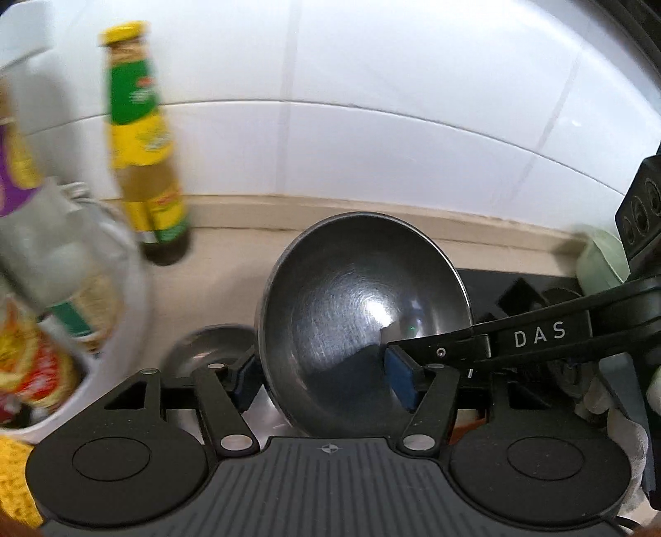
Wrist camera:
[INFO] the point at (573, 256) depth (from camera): 0.471 m
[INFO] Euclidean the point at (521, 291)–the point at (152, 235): 0.418 m
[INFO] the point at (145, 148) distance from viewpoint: 0.225 m
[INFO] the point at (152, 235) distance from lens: 0.298 m
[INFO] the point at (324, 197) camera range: 0.389 m
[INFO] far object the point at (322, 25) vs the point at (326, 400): The point at (322, 25)
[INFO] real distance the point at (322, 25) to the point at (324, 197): 0.216 m
